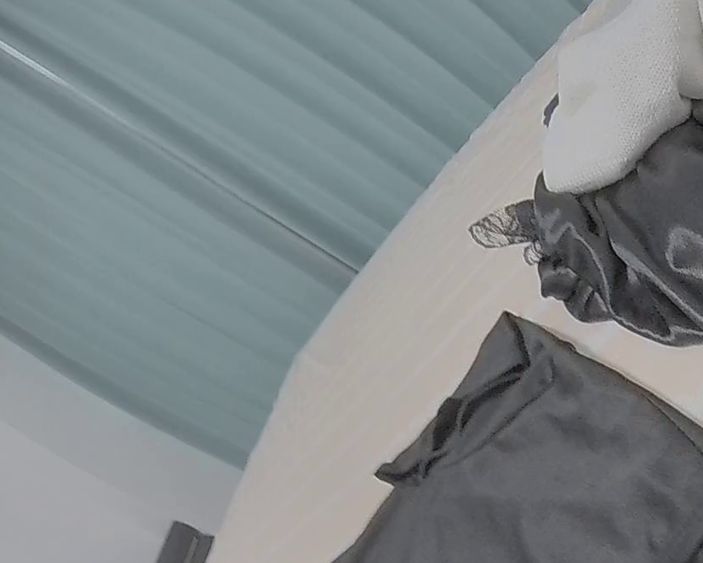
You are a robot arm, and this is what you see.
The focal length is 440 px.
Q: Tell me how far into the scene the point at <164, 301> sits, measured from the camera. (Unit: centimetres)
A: roughly 206.0cm
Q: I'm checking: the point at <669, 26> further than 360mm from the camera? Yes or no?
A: no
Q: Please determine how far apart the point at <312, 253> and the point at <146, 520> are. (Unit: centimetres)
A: roughly 172.4cm
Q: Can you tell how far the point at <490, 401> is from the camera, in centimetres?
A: roughly 25.7cm
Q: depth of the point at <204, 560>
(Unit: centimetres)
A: roughly 209.1cm
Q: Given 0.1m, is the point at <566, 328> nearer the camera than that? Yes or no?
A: no
